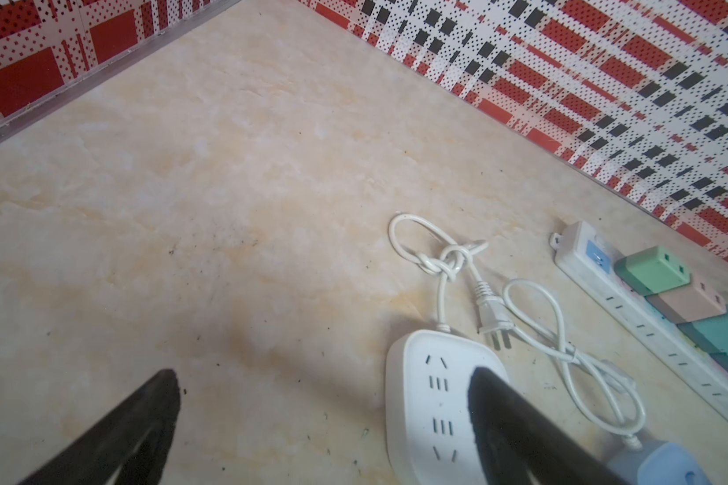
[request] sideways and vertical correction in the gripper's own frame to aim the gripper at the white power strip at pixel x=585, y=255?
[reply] Move 12.8 inches right and 4.5 inches down.
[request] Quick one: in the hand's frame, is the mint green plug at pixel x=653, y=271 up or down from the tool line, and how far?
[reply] The gripper should go 4.5 inches down.
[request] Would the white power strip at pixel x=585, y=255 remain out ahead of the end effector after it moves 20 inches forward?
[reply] Nope.
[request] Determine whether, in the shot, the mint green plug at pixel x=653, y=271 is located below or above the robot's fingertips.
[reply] The mint green plug at pixel x=653, y=271 appears above the robot's fingertips in the shot.
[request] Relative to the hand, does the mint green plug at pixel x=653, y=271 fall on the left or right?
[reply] Should be right.
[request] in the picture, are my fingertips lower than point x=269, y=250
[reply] Yep.
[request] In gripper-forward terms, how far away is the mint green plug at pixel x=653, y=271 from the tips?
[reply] 8.4 inches in the pointing direction.
